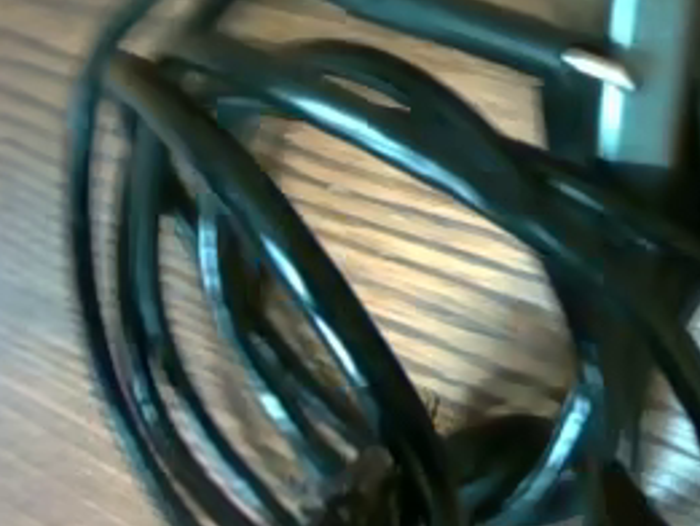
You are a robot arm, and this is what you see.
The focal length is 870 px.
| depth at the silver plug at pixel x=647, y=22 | 9.7 cm |
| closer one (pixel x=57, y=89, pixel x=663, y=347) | pixel x=663, y=347 |
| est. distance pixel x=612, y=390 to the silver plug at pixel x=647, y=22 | 4.6 cm |
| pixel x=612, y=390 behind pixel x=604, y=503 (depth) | 3.1 cm |
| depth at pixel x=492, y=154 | 10.2 cm |
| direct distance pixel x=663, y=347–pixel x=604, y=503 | 2.8 cm |
